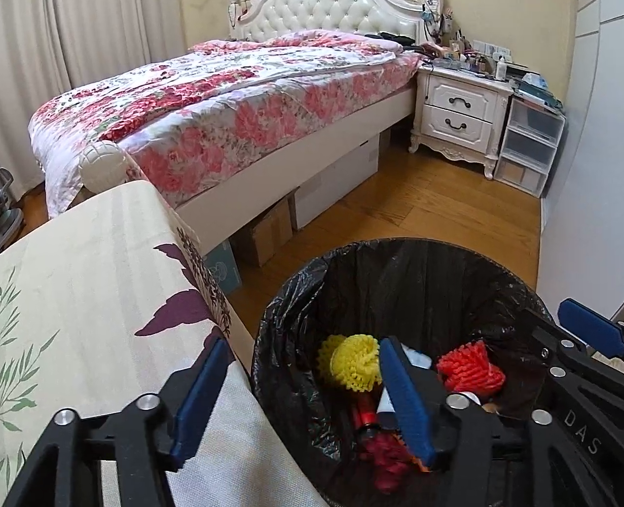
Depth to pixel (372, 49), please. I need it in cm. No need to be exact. 121 cm
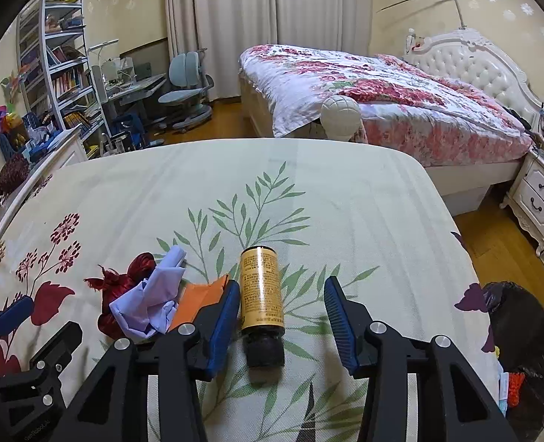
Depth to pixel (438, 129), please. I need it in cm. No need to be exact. 53 cm
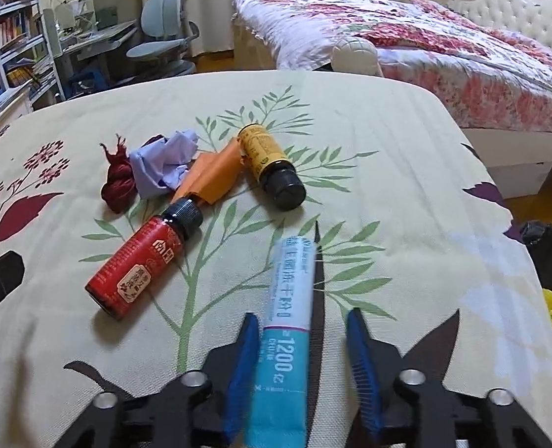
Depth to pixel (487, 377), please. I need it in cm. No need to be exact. 10 cm
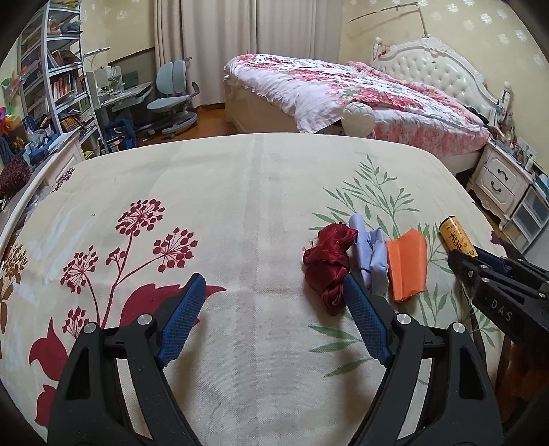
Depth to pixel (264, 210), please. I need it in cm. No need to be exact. 19 cm
